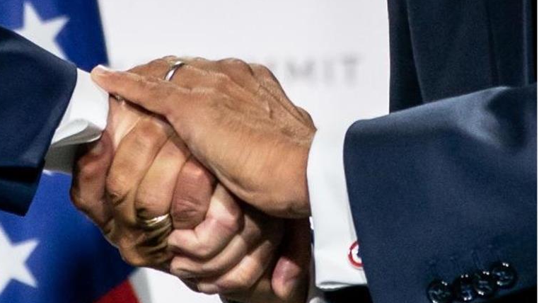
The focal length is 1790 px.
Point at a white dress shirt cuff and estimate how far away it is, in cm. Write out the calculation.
Position in the image: (332, 212)
Edge pixels: (325, 128), (339, 287)
Apparent size = √((339 - 325)² + (287 - 128)²) = 160 px
Physical size ≈ 10.0 cm
Distance = focal length · physical size / apparent size = 1790 · 10.0 / 160 = 111.9 cm
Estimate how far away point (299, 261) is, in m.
1.29
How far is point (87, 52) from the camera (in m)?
1.54
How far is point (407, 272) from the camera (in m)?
1.02
